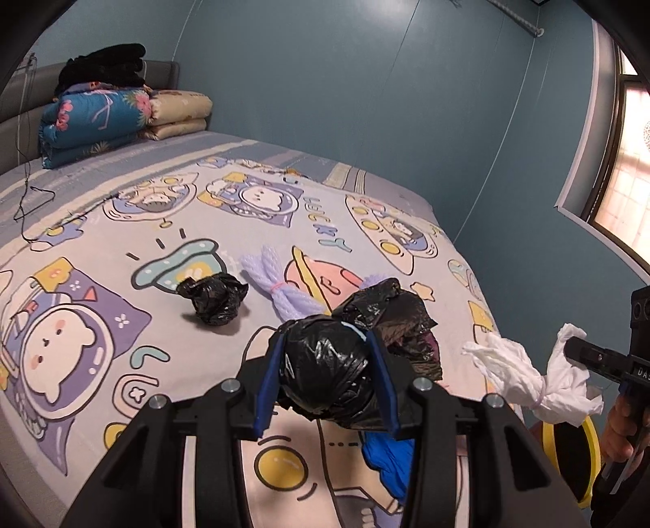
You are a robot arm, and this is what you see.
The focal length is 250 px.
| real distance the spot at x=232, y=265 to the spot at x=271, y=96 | 1.597 metres. |
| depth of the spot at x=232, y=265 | 0.374 metres. |
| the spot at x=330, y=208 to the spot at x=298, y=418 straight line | 0.541 metres. |
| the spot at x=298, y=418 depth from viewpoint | 0.210 metres. |
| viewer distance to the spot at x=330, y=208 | 0.648 metres. |
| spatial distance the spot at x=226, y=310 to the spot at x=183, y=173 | 0.571 metres. |
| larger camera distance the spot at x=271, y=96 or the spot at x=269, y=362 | The spot at x=271, y=96. |
